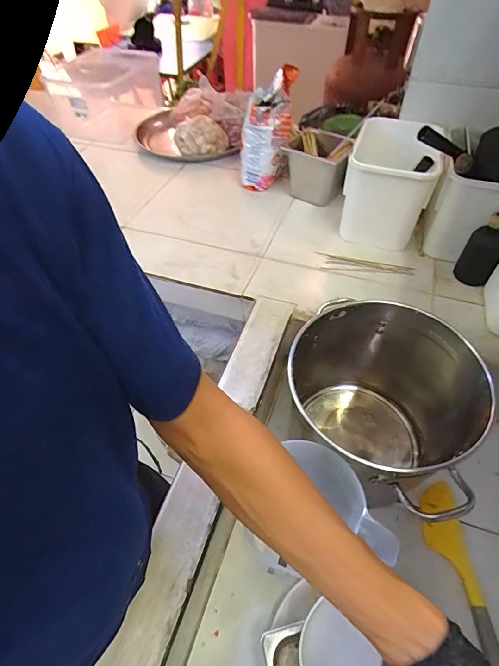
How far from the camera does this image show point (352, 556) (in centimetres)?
30.7

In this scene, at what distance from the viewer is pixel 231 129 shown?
135.2 cm

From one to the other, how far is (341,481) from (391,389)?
0.46 m

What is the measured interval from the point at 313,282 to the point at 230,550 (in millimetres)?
589

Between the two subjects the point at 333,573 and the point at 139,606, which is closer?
the point at 333,573

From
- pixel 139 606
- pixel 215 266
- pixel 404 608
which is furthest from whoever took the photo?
pixel 215 266

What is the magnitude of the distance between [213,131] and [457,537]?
1320 millimetres

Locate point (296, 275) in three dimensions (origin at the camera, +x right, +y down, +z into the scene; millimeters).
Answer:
(113, -137, 880)

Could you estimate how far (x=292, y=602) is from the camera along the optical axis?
25.24 inches

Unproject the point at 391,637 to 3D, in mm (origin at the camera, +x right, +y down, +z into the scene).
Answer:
(112, 241, 290)

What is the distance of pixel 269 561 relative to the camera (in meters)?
0.67

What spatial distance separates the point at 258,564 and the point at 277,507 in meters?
0.46

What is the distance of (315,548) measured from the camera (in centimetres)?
31.2

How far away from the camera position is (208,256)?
36.87 inches

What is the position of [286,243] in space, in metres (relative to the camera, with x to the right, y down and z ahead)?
(0.097, -0.236, 0.964)

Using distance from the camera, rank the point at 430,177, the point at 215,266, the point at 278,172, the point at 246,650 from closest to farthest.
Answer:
the point at 246,650 < the point at 430,177 < the point at 215,266 < the point at 278,172

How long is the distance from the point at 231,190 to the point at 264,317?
59.3 cm

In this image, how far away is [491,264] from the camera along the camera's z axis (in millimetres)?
814

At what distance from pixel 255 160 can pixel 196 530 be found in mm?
994

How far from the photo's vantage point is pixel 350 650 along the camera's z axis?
1.911 feet

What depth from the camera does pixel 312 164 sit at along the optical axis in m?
1.02

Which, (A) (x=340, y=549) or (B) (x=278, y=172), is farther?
(B) (x=278, y=172)

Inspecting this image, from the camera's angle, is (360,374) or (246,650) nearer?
(246,650)
